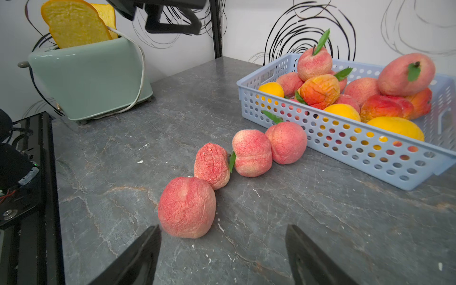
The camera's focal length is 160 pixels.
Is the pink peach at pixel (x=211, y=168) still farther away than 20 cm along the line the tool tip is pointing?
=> no
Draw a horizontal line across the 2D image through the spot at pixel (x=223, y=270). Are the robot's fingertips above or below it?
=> above
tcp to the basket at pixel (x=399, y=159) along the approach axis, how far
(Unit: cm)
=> around 12 cm
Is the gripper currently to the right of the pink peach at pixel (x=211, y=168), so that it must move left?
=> yes
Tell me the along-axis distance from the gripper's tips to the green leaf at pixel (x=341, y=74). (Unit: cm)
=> around 33 cm
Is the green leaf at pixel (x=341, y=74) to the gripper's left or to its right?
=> right
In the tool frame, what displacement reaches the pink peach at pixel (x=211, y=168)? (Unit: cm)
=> left by 2 cm, down by 5 cm, forward by 13 cm
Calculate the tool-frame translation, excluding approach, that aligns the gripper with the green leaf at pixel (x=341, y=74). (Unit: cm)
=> right by 27 cm, up by 5 cm
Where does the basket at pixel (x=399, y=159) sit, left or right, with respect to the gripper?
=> right
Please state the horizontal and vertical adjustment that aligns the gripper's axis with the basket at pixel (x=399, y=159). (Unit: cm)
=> right by 24 cm, down by 3 cm
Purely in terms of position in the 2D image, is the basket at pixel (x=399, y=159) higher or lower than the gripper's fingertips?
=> higher
